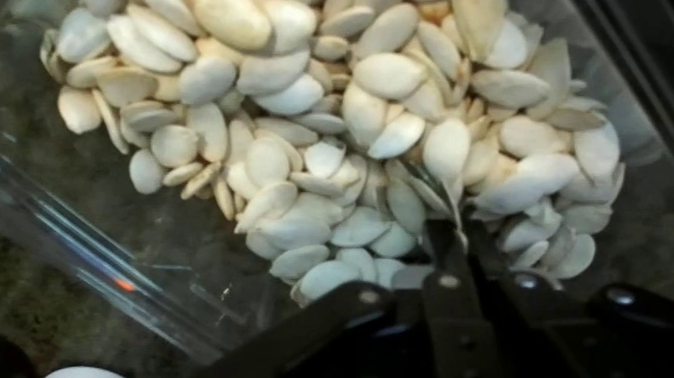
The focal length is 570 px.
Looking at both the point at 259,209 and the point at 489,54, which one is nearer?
the point at 489,54

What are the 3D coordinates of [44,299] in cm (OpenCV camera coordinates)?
(-12.2, 4.6, 24.1)

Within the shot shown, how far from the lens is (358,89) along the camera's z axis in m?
0.157

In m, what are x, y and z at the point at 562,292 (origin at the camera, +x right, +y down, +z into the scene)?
(0.049, 0.023, 0.123)

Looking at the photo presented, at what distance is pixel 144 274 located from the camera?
6.64 inches

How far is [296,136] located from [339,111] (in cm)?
1.4

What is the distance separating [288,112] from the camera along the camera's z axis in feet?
0.517

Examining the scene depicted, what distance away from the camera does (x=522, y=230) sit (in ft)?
0.545

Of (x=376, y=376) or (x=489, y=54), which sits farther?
(x=489, y=54)

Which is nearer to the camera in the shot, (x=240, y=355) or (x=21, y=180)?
(x=240, y=355)

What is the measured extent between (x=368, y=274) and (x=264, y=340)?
70 millimetres

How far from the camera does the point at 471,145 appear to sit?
16.1 centimetres

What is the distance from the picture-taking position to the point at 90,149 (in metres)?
0.161

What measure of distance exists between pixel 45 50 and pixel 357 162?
87 millimetres

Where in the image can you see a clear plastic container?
(669, 57)

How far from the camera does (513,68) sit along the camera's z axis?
148 millimetres

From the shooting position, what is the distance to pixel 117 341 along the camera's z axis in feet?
0.827
